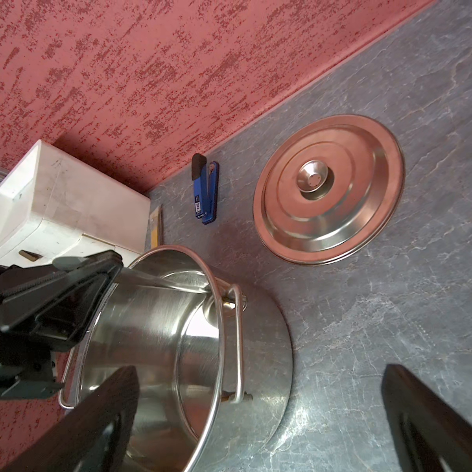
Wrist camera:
Side offset from my fingertips to the lid at (332, 176)? [meters] A rough figure will do. Tell me briefly. Answer: Maybe 0.12 m right.
How far forward along the approach axis does the lid at (332, 176) sit relative to the gripper's fingertips? [meters] A rough figure will do. Tell me briefly. Answer: That'd be 0.36 m.
Camera-to-steel stockpot at (207, 348) range? [meters] A rough figure will do. Tell me briefly. Answer: Close to 0.47 m.
Measure the sideways offset of the steel stockpot at (207, 348) from the jaws. [meters] A rough figure will do. Tell me briefly. Answer: About 0.09 m left.
